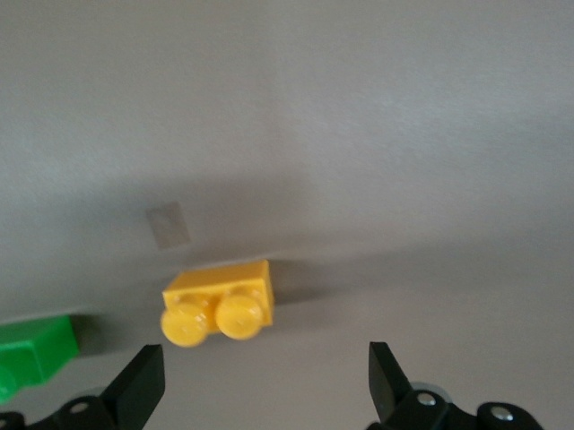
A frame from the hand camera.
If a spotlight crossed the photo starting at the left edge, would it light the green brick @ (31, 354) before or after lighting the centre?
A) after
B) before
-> B) before
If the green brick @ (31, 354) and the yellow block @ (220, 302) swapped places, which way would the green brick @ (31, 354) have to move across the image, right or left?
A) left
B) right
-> B) right
